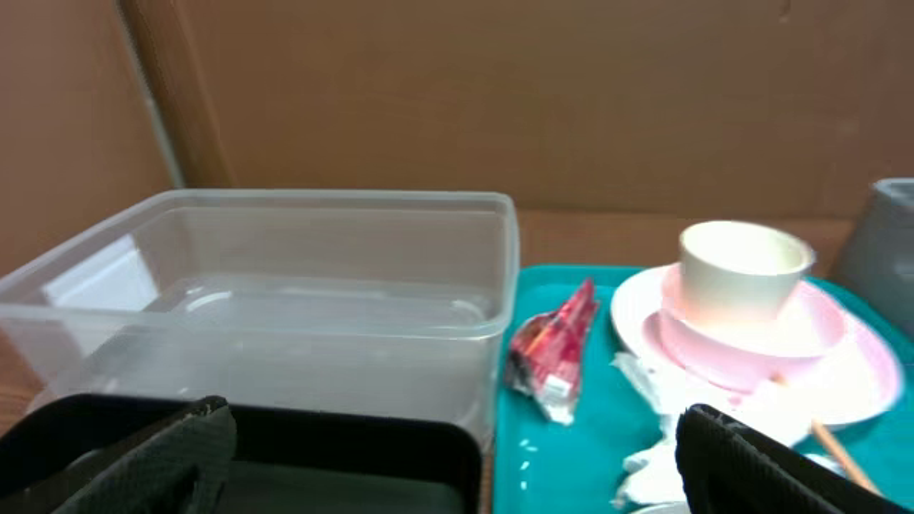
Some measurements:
Prompt: If the image were mirrored left to right before planning, on which side, right or left, would the white napkin at (671, 387) appear?
A) right
B) left
Response: B) left

Prompt: Cutting the print down the middle and keeping only the right piece, would you still have most of the white napkin at (671, 387)?
A) no
B) yes
Response: B) yes

